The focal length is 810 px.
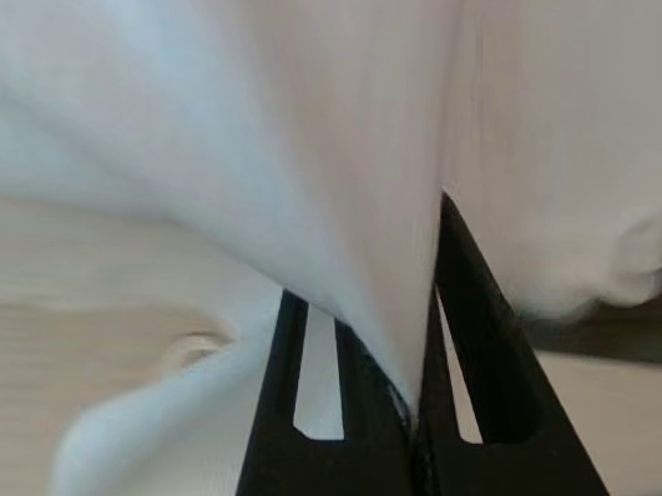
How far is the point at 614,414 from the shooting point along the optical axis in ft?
1.351

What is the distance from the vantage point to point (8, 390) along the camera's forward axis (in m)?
0.360

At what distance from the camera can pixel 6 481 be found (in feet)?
1.169

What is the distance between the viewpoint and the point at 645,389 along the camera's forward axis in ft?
1.356

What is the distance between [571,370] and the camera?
0.416m
